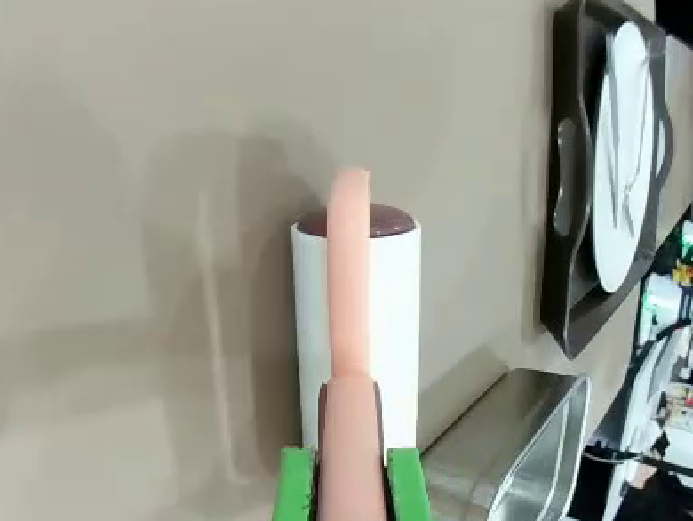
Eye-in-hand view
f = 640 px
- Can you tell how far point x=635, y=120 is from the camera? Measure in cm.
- 61.0 cm, roughly.
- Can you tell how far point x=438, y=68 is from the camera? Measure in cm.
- 30.2 cm, roughly.
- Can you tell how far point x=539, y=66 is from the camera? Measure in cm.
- 41.4 cm, roughly.
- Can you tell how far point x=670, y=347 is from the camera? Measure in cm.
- 217.1 cm, roughly.
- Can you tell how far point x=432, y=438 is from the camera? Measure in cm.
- 35.8 cm, roughly.
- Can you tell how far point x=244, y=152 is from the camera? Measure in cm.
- 20.8 cm, roughly.
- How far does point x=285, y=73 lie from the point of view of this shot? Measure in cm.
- About 21.7 cm.
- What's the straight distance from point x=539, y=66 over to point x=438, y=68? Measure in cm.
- Around 14.7 cm, point to point.
